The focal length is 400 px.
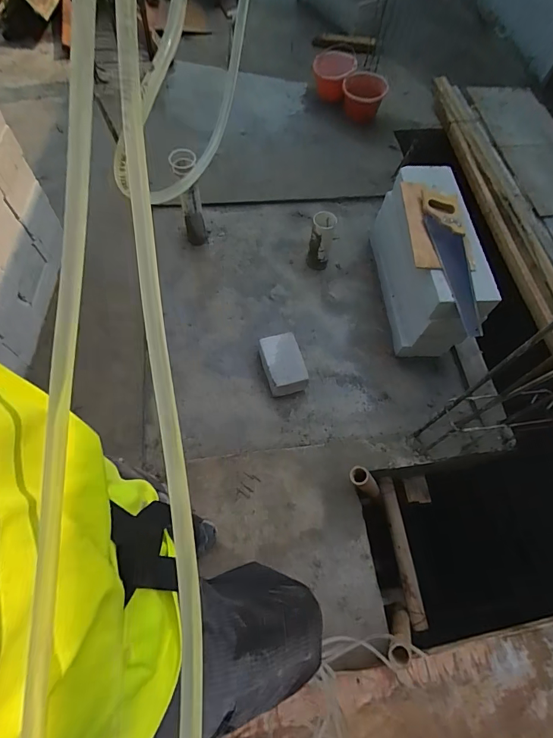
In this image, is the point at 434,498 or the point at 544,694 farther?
the point at 434,498

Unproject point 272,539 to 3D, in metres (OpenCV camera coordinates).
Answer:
(-0.013, 0.521, 1.219)

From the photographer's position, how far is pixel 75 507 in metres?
0.33

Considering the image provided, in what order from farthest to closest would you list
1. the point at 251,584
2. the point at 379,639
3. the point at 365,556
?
the point at 365,556 > the point at 379,639 > the point at 251,584

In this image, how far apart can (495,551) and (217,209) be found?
78.52 inches

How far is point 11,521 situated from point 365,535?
1.18m

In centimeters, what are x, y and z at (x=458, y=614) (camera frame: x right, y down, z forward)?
(76.7, 103.3, 167.1)

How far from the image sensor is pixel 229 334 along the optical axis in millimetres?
1602

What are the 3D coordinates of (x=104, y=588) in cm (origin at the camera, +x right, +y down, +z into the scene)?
(-12.8, 16.4, 30.0)

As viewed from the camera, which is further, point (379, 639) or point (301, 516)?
point (301, 516)

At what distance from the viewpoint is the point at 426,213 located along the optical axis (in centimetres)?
127.6

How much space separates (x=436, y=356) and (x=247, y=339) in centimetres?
74.9

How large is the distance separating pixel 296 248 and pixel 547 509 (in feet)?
5.05

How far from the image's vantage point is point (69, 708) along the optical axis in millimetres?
272

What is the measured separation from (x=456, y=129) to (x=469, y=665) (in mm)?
2260

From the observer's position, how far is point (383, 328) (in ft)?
5.35

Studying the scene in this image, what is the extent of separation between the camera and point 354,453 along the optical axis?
135.7 centimetres

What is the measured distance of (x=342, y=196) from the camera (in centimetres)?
187.8

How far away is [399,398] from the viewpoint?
1.50 m

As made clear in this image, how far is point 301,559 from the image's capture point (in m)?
1.20

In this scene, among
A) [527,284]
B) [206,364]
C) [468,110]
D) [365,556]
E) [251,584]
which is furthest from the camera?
[468,110]

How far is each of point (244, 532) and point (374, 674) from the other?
1.619ft

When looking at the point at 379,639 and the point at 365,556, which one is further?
the point at 365,556
